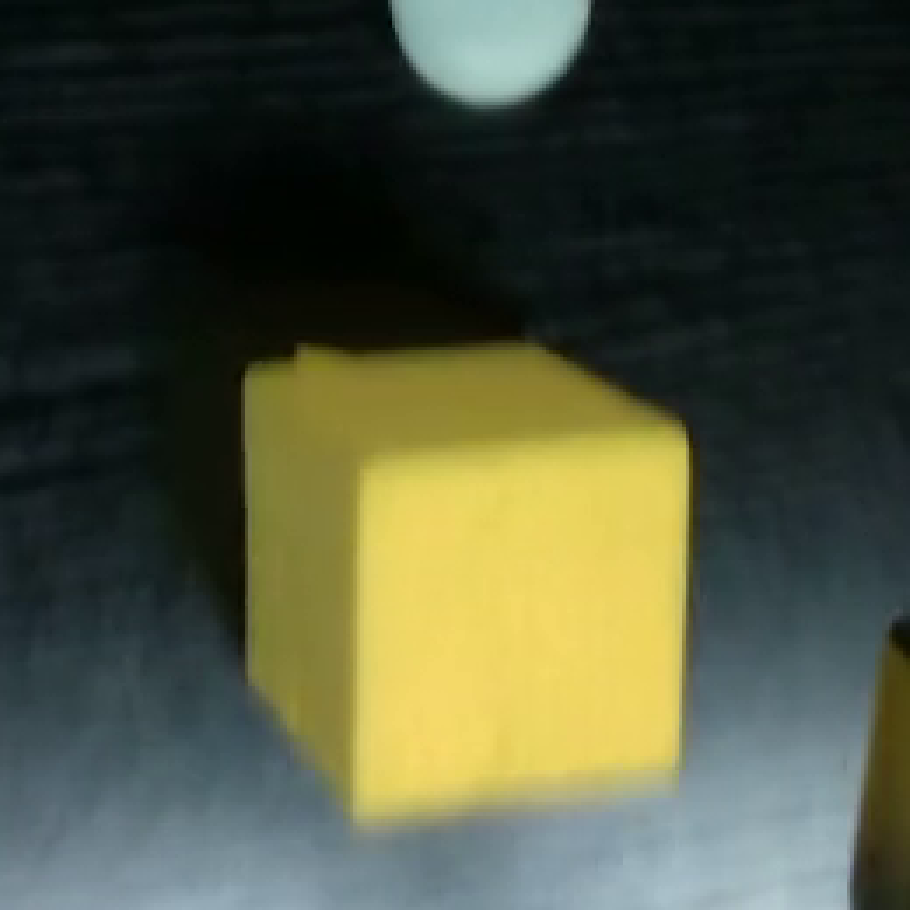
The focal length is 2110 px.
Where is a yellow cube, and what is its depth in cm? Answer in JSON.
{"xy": [467, 516], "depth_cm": 21.1}
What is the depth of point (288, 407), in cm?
22.9
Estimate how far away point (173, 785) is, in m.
0.246
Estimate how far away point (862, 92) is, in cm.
27.3
